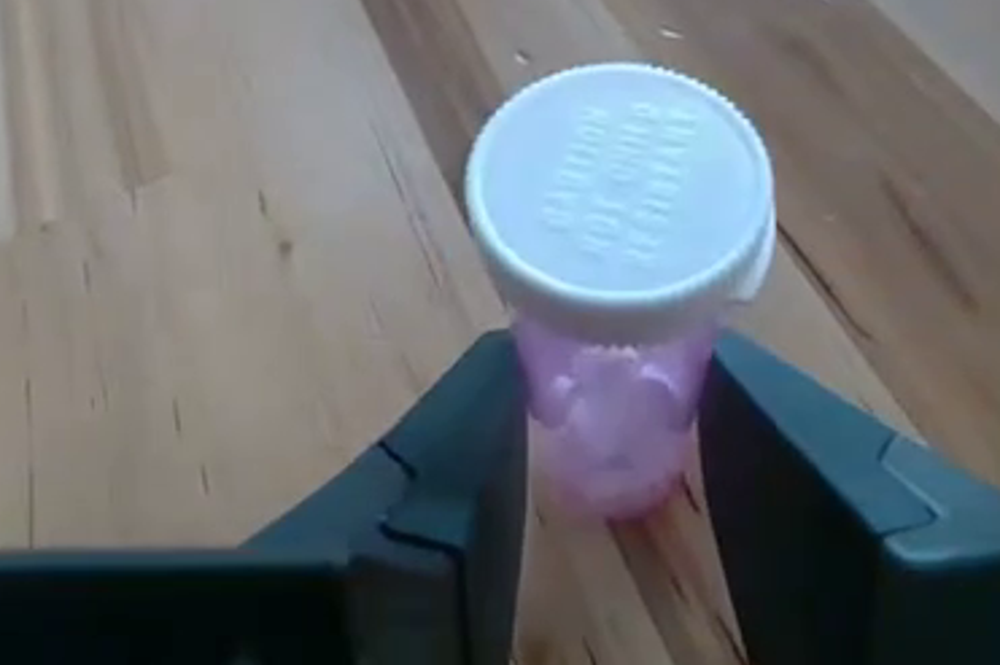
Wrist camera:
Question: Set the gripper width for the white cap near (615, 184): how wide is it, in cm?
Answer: It measures about 2.5 centimeters.

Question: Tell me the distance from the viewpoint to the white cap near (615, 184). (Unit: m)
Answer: Approximately 0.073 meters.

